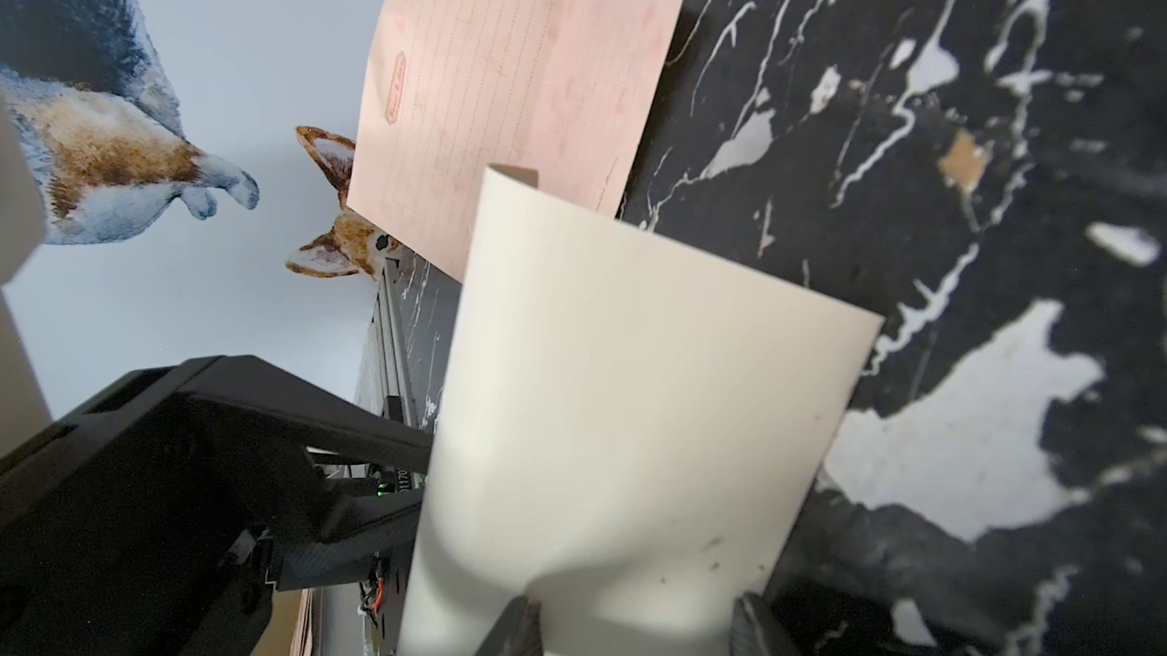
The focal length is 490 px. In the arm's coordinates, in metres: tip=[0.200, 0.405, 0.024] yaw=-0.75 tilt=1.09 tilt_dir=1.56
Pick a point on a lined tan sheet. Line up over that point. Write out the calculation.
Lined tan sheet: at (510, 67)
Going straight down, the gripper lands at: (642, 619)
Offset right in the picture ≈ -0.094 m
Offset up in the picture ≈ 0.183 m
Picture right, in the arm's axes = (cos(yaw), sin(yaw)) = (cos(-0.75), sin(-0.75)) = (0.732, -0.682)
Picture up, in the arm's axes = (-sin(yaw), cos(yaw)) = (0.682, 0.732)
Move = offset right · picture right + offset up · picture up = -0.094 · (0.732, -0.682) + 0.183 · (0.682, 0.732) = (0.056, 0.198) m
Target = tip + move = (0.200, 0.405) + (0.056, 0.198) = (0.256, 0.603) m
Length of the move = √(0.056² + 0.198²) = 0.206 m
Lined up before moving (within 0.02 m)? 0.206 ≥ 0.02, so no
